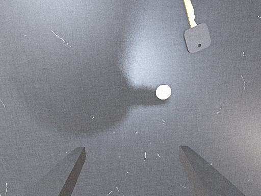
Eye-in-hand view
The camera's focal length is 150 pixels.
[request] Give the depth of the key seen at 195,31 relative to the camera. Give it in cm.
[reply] 17.5cm
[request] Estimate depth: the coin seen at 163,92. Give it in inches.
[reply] 7.7in
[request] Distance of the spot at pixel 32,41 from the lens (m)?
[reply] 0.173m
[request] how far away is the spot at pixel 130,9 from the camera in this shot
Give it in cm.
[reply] 16.8cm
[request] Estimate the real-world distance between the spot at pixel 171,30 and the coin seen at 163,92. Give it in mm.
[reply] 74mm
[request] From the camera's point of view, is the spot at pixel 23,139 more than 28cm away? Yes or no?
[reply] no
